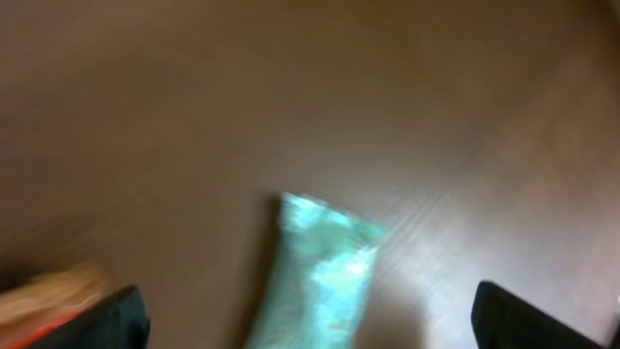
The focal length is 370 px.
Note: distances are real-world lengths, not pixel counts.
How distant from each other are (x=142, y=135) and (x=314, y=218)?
0.410 ft

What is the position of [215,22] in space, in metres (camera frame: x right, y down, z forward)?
(-0.067, -0.109, 0.262)

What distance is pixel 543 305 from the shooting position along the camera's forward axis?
0.40 m

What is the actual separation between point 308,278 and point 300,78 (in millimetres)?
151

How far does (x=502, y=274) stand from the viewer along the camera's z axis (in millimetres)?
375

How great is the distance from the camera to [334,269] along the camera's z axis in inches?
10.08

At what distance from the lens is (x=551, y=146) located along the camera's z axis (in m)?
0.43

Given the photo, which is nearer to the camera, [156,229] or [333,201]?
[156,229]

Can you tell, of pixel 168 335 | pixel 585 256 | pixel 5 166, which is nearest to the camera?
pixel 5 166

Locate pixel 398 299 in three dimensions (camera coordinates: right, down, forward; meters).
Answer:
(0.075, 0.106, 0.312)

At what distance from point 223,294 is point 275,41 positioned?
189 mm

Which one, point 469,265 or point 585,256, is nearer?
point 469,265

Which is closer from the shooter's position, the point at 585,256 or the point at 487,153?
the point at 487,153

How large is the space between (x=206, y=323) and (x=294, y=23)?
9.06 inches

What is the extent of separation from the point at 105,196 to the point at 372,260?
20.1 cm

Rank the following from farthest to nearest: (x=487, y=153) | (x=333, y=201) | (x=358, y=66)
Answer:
1. (x=487, y=153)
2. (x=358, y=66)
3. (x=333, y=201)

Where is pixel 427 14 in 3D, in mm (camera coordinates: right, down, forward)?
(117, -159, 362)

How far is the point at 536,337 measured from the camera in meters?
0.07

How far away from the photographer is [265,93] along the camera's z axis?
275 mm

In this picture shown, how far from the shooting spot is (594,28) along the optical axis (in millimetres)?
512

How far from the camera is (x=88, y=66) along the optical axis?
0.22 m

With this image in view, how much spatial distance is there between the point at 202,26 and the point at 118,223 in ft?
0.47

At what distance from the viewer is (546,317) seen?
75 millimetres
